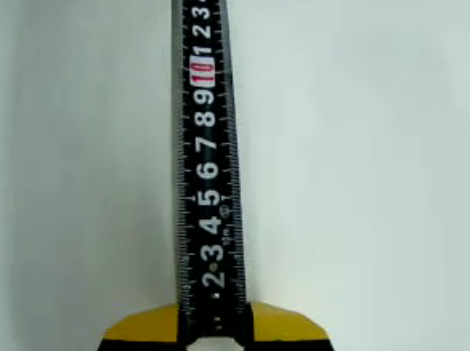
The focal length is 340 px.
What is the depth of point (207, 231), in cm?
11.9
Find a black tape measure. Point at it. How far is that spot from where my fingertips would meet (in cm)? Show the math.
Where the fingertips would meet: pixel (229, 301), depth ≈ 12.5 cm
Black tape measure: pixel (209, 212), depth ≈ 12.1 cm
Ahead = object depth - fingertip depth = 12.1 - 12.5 = -0.4 cm
Right of the fingertips ≈ -0.8 cm
Down from the fingertips ≈ -3.8 cm
Straight-line distance = sqrt(ahead^2 + right^2 + down^2) = sqrt((-0.4)^2 + (-0.8)^2 + (-3.8)^2) = 3.9 cm
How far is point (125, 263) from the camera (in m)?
0.127
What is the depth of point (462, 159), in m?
0.132
